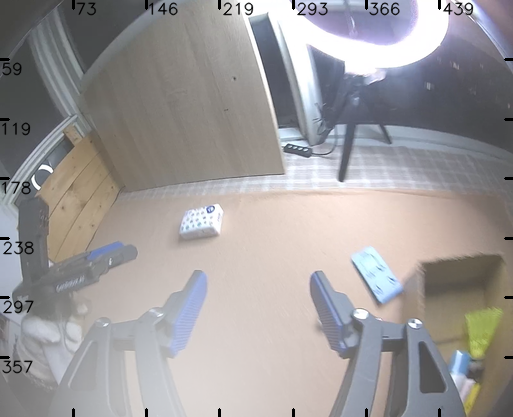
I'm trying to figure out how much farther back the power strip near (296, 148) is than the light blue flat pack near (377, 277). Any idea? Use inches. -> 8.1 in.
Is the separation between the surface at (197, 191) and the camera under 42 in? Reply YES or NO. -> YES.
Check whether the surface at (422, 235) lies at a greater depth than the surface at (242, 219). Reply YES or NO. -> NO.
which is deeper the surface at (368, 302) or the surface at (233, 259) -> The surface at (233, 259).
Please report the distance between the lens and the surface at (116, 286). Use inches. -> 13.5 in.
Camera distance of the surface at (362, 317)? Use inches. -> 2.7 in.
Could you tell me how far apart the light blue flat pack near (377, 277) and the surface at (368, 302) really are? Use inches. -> 1.3 in.
